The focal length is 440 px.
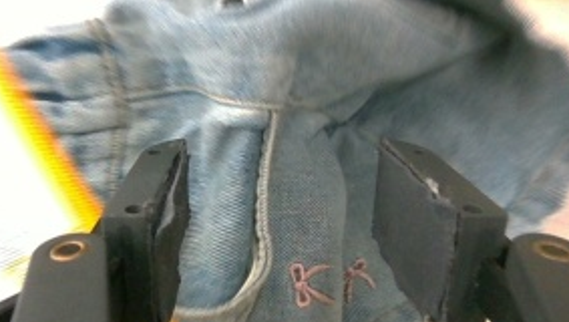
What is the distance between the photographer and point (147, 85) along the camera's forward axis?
0.424 feet

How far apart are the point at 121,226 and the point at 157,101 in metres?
0.07

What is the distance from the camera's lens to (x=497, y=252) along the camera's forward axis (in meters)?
0.07

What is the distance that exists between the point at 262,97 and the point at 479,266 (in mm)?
70

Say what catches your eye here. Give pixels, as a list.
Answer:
- folded denim garment (304, 133)

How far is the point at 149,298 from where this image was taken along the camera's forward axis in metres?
0.07

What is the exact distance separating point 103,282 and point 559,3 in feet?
0.81

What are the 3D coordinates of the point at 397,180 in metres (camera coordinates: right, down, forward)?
(0.023, 0.004, 0.091)

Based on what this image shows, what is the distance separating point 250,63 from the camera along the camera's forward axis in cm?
12.0

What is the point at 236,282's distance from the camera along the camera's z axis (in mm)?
110

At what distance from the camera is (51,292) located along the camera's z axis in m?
0.06

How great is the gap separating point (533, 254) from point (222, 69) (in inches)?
3.40

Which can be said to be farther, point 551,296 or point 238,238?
point 238,238

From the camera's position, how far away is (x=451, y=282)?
0.07 meters

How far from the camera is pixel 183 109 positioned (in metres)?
0.13

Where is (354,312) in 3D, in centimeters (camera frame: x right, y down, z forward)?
(2.3, 5.1, 15.2)
